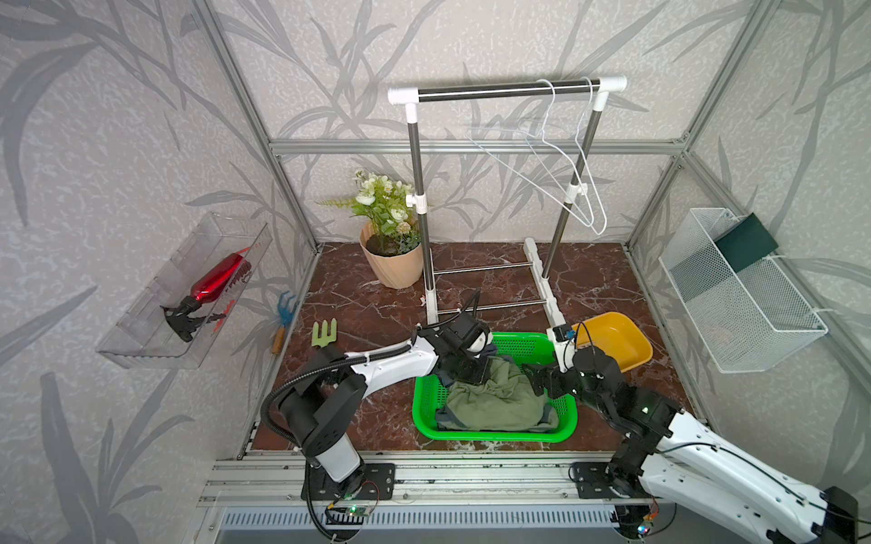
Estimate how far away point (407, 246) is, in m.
1.02
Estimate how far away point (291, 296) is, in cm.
111.3
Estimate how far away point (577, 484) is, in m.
0.74
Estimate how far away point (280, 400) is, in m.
0.48
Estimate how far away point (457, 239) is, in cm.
125.9
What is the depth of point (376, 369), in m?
0.51
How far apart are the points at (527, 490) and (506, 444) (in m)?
0.10
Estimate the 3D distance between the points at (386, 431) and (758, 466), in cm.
70.4
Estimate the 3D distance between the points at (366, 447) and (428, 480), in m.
0.17
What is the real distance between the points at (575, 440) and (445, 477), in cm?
32.4
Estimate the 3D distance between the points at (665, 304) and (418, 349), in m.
0.90
